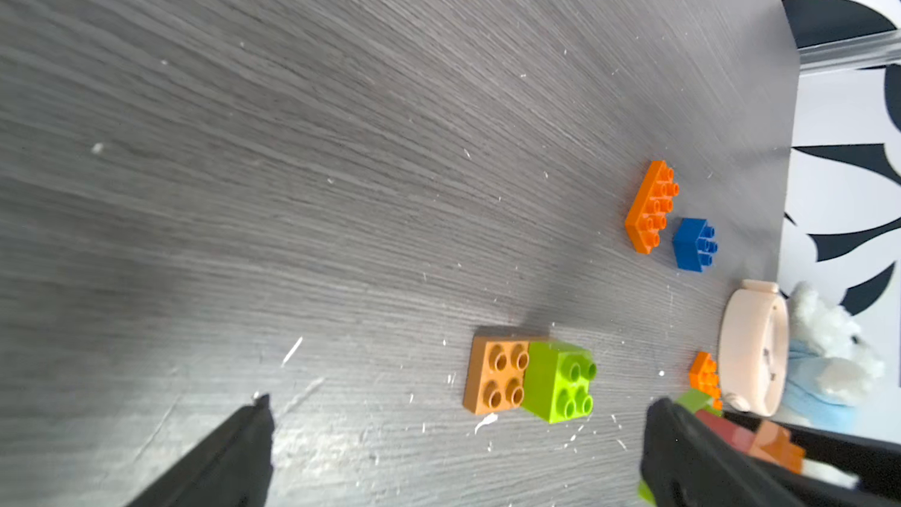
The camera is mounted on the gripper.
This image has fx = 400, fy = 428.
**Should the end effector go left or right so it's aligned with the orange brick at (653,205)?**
Hmm, right.

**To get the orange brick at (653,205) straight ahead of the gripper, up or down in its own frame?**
In the gripper frame, pointing straight at the orange brick at (653,205) requires the gripper to move down.

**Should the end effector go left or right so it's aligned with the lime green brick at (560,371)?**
Hmm, right.

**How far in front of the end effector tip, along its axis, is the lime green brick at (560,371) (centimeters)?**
About 8.1 centimeters.

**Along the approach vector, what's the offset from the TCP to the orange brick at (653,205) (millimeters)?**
202 millimeters.

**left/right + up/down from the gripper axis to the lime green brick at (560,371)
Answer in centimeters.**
The gripper should go 5.4 centimeters to the right and 7.2 centimeters down.

